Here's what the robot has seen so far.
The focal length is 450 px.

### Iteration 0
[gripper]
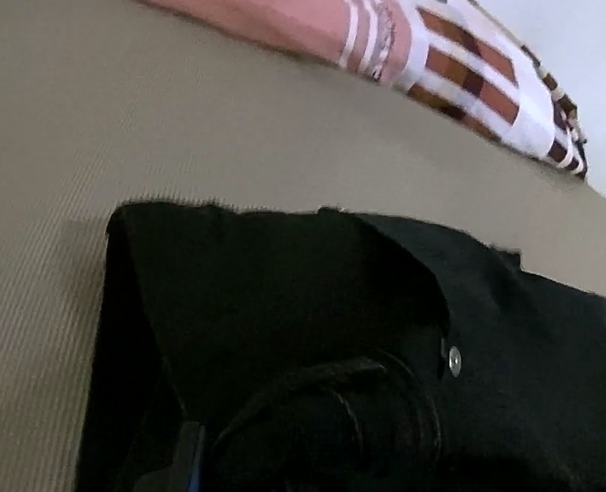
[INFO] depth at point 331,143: 0.39 metres
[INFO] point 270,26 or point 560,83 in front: point 270,26
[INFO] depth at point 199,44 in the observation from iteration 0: 0.43 metres
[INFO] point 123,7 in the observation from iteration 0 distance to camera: 0.44 metres

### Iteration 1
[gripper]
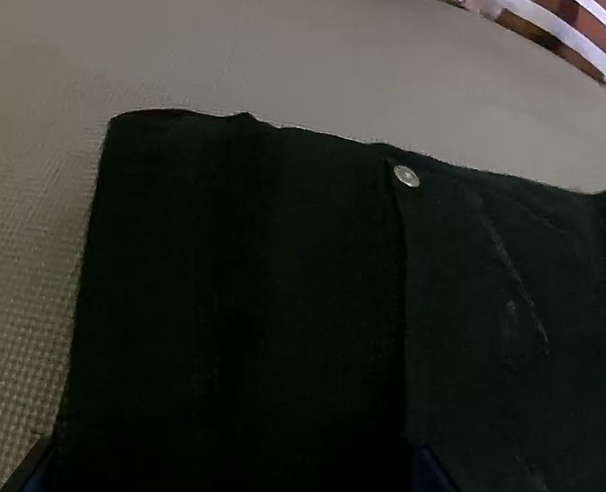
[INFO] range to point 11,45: 0.23 metres
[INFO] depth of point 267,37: 0.28 metres

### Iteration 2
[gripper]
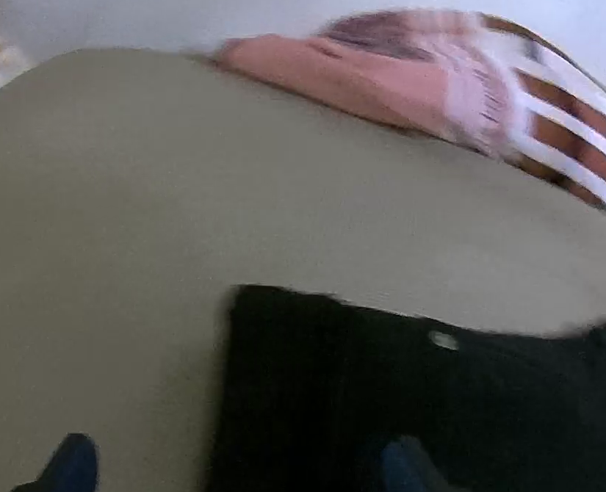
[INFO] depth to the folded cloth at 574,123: 0.47 metres
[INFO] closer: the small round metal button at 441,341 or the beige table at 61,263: the small round metal button
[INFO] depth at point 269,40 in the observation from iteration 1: 0.28 metres
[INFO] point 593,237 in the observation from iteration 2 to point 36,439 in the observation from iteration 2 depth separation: 0.28 metres
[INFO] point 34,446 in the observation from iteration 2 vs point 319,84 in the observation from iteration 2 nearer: point 34,446 in the observation from iteration 2
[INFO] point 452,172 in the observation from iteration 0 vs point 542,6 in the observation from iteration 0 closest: point 452,172 in the observation from iteration 0
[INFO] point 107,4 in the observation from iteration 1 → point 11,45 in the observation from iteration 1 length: 0.08 metres
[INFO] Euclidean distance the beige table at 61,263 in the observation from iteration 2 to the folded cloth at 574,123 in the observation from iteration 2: 0.55 metres
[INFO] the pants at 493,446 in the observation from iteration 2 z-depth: 0.18 metres
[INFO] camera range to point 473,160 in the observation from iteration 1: 0.25 metres
